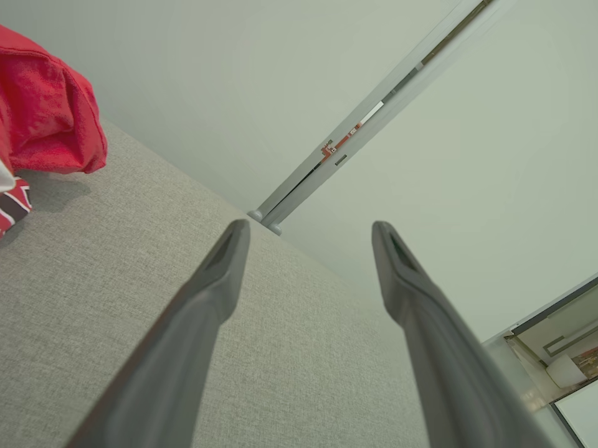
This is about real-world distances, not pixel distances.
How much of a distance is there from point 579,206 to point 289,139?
84.9 cm

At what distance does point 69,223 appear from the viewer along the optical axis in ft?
0.79

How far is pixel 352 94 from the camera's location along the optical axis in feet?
2.13

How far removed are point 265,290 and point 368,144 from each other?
48.8cm

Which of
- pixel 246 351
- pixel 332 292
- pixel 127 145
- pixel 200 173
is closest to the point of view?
pixel 246 351

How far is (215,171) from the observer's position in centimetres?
72.3

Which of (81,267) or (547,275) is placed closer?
(81,267)

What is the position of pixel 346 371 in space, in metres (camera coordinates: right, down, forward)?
(0.057, 0.176, 0.367)

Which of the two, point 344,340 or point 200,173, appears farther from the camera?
point 200,173

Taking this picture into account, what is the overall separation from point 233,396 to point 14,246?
19.0cm

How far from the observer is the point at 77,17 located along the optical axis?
536mm

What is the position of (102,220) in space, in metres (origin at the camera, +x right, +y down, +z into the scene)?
(-0.171, -0.003, 0.264)

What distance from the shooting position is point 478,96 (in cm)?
66.5

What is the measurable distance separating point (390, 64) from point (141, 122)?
0.54m

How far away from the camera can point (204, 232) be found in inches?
13.91

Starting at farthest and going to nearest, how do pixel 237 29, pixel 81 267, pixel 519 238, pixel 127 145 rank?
pixel 519 238 → pixel 237 29 → pixel 127 145 → pixel 81 267

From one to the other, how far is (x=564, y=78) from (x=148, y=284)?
2.987ft

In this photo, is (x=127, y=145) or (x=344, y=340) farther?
(x=344, y=340)

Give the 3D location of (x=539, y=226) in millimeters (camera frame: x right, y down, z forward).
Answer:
(707, 8, 874)

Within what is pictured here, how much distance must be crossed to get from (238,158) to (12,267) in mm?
550

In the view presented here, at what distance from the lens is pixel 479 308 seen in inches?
41.39

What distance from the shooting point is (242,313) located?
0.31 metres

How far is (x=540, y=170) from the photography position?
775mm
